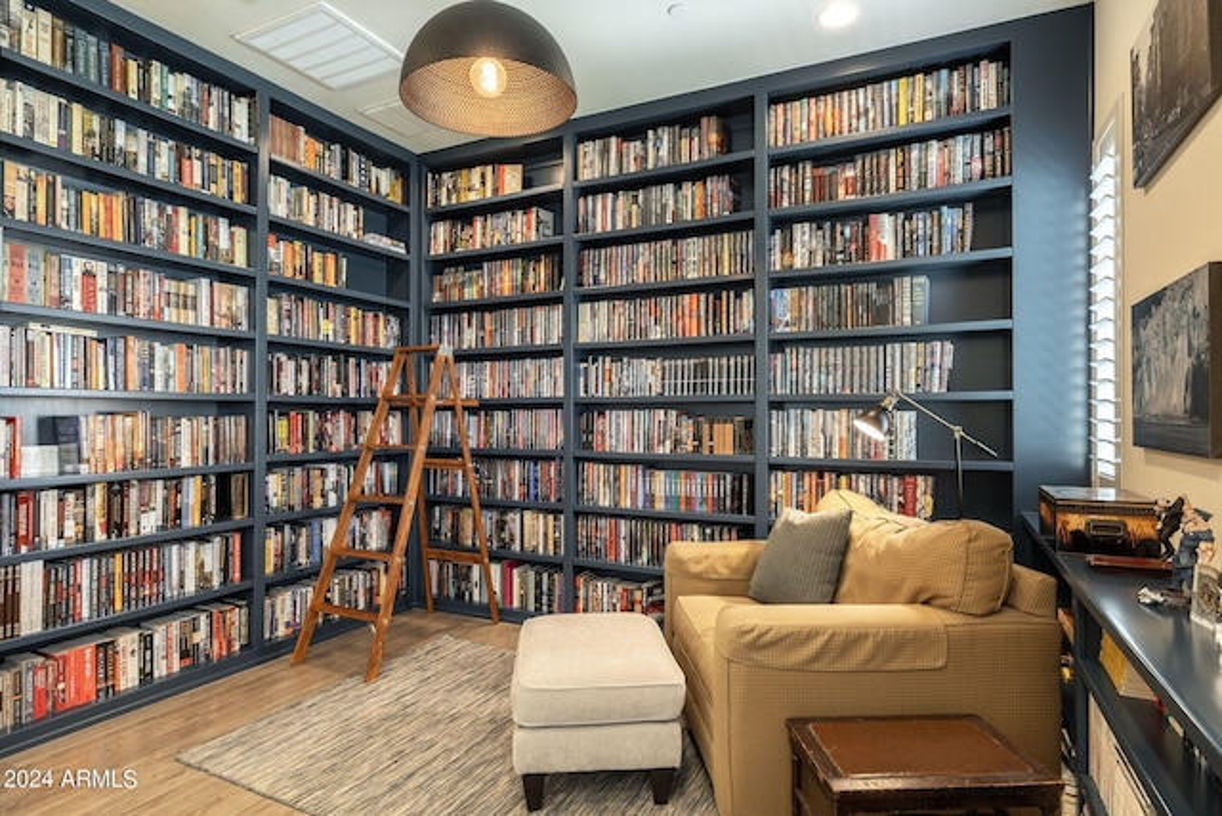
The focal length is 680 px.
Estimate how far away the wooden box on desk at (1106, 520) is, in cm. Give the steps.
Edge pixels: (1038, 517), (1159, 524)
Physical span ≈ 33.5 cm
Span in pixels = √((1159 - 1038)² + (524 - 517)²) = 121 px
Depth = focal length × physical span / span in pixels = 680 × 33.5 / 121 = 188.3 cm
